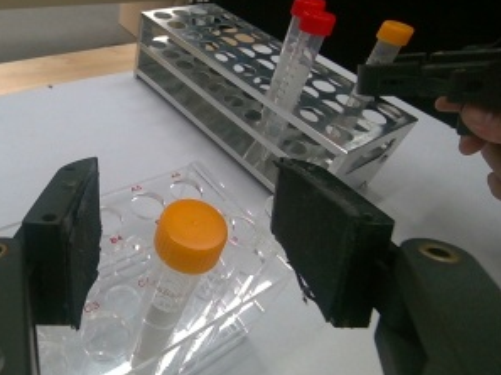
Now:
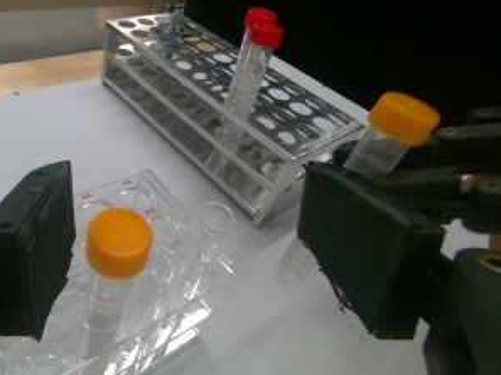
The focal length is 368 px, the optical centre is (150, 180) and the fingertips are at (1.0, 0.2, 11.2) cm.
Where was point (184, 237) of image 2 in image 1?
[241, 232]
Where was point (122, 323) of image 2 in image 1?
[180, 320]
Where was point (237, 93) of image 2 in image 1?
[281, 84]
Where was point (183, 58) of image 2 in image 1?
[219, 50]
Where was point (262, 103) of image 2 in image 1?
[304, 96]
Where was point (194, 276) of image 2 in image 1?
[253, 273]
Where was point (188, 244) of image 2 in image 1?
[244, 239]
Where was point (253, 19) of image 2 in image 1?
[301, 6]
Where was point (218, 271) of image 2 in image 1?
[277, 268]
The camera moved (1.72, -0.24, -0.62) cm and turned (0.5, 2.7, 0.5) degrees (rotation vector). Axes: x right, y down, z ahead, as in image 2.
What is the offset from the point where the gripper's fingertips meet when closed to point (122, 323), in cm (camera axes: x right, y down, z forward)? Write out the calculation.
Match in image 1: (180, 320)
Lens distortion: small
Without the rotation = (180, 320) rotated by (-0.5, -2.7, -0.5) degrees = (164, 323)
Parallax in x = 164 - 122 = 42 px
Pixels from centre = 164 - 150 = 14 px
Depth = (focal length * move right - pixels from centre * move ahead) / parallax = (368 * 1.72 - 14 * (-0.62)) / 42 = (632.96 - (-8.68)) / 42 = 641.64 / 42 = 15.3 cm
Right of the camera = (x - centre x) * depth / focal length = (122 - 150) * 15.3 / 368 = -1.2 cm
Down from the camera = (y - centre y) * depth / focal length = (323 - 180) * 15.3 / 368 = 5.9 cm
Offset = (right, down, depth) - fingertips = (-1.2, 5.9, 15.3) - (1.0, 0.2, 11.2) = (-2.2, 5.7, 4.1) cm
Would the fingertips close on that exact spot? no
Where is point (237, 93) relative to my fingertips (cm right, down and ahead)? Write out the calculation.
Match in image 1: (281, 84)
Lens distortion: small
Without the rotation = (281, 84) rotated by (-0.5, -2.7, -0.5) degrees = (261, 88)
Parallax in x = 261 - 237 = 24 px
Pixels from centre = 261 - 150 = 111 px
Depth = (focal length * move right - pixels from centre * move ahead) / parallax = (368 * 1.72 - 111 * (-0.62)) / 24 = (632.96 - (-68.82)) / 24 = 701.78 / 24 = 29.2 cm
Right of the camera = (x - centre x) * depth / focal length = (237 - 150) * 29.2 / 368 = 6.9 cm
Down from the camera = (y - centre y) * depth / focal length = (93 - 180) * 29.2 / 368 = -6.9 cm
Offset = (right, down, depth) - fingertips = (6.9, -6.9, 29.2) - (1.0, 0.2, 11.2) = (5.9, -7.1, 18.0) cm
Would the fingertips close on that exact spot? no
